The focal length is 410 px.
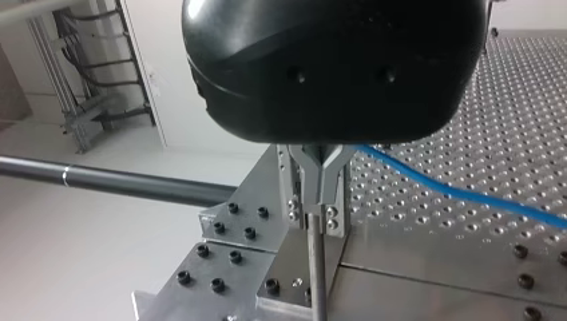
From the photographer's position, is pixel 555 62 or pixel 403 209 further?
pixel 555 62

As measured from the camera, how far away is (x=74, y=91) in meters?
2.018

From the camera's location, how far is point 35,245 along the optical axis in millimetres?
1466

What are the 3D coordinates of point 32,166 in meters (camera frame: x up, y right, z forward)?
(0.004, -0.343, 0.551)

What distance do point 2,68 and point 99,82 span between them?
0.718m

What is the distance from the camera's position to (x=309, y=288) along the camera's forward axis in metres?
0.294

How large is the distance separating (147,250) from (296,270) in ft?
3.946

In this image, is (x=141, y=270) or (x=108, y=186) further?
(x=141, y=270)

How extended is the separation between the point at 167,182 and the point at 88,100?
180.4 cm

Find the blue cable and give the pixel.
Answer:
(455, 193)

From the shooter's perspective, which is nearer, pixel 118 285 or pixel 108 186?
pixel 108 186

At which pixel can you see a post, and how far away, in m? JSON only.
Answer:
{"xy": [316, 266], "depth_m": 0.208}

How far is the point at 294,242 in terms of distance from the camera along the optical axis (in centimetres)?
33.9

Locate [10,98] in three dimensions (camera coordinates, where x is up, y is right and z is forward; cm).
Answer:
(41.5, -161.5, 237.7)

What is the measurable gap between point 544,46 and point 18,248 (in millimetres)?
1682

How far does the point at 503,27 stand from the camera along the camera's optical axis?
0.854 metres

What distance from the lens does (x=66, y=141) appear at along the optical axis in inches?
85.05

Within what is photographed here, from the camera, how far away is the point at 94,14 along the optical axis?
75.48 inches

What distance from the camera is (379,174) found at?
423 mm
